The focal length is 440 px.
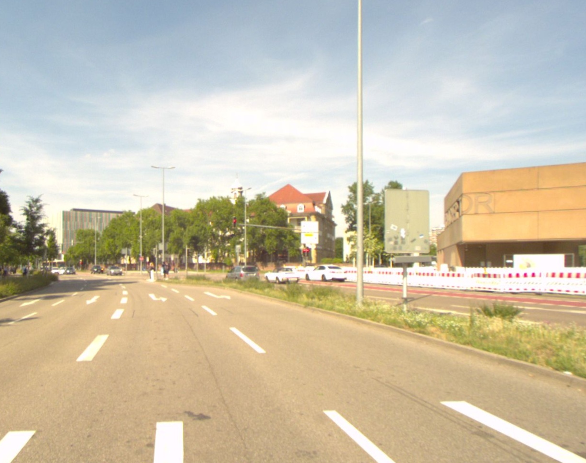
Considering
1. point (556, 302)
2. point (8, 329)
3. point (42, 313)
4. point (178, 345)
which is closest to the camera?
point (178, 345)

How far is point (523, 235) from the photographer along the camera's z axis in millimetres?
33168

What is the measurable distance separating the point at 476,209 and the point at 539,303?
1508 centimetres

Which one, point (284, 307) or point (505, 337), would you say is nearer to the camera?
point (505, 337)

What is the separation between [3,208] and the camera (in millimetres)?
29133

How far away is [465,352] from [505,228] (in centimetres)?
2761

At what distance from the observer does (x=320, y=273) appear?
38391mm

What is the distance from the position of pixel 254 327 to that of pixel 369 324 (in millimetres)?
2761

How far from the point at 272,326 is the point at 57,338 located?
5.39 m

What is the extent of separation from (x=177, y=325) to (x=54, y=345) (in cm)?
379

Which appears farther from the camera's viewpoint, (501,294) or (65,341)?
(501,294)

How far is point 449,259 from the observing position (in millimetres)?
43212

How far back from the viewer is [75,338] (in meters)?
9.19

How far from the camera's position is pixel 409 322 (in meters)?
11.1

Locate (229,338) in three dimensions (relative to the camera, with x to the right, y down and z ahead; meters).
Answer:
(-1.46, 2.36, 9.41)

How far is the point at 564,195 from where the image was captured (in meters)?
32.9

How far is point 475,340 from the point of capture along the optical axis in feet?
31.1

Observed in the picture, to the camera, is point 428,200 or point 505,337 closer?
point 505,337

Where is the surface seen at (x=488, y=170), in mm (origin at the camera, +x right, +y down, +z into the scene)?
(11911, -3820, 33846)

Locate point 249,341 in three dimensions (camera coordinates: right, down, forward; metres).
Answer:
(-1.00, 2.34, 9.18)

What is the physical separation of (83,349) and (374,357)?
547cm

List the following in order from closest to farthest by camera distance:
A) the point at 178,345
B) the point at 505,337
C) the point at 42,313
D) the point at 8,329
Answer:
1. the point at 178,345
2. the point at 505,337
3. the point at 8,329
4. the point at 42,313

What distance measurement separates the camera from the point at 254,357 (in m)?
7.65
